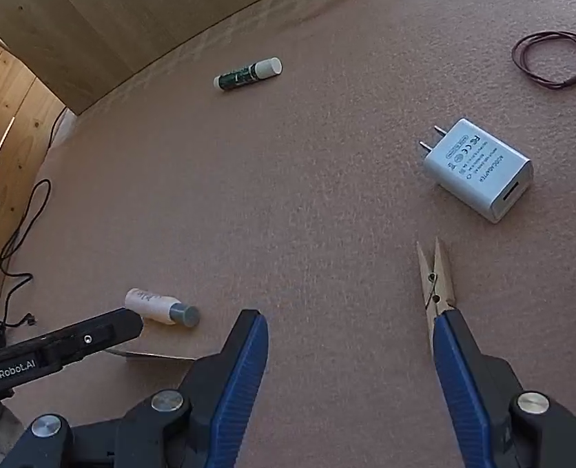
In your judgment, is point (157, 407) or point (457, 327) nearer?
point (157, 407)

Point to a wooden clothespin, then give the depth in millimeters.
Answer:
(435, 276), 195 millimeters

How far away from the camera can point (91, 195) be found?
48.0cm

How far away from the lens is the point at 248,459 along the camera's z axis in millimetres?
228

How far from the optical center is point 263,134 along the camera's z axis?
0.332 metres

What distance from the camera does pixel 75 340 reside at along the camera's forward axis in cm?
22.1

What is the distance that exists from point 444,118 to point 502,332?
134 mm

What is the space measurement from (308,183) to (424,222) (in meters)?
0.090

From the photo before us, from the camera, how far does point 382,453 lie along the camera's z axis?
7.36 inches

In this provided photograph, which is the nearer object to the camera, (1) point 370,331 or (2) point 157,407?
(2) point 157,407

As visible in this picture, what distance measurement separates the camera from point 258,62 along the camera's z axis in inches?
13.88

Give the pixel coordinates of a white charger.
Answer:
[478,168]

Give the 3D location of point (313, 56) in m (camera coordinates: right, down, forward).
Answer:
(0.019, -0.149, 0.338)

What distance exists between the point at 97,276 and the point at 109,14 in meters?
0.344

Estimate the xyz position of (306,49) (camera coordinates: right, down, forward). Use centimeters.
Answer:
(1.3, -16.1, 34.9)

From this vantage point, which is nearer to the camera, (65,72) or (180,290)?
(180,290)

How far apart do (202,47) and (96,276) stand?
0.290 m

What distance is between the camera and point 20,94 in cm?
64.4

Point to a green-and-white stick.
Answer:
(247, 73)

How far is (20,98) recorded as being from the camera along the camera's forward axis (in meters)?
0.645
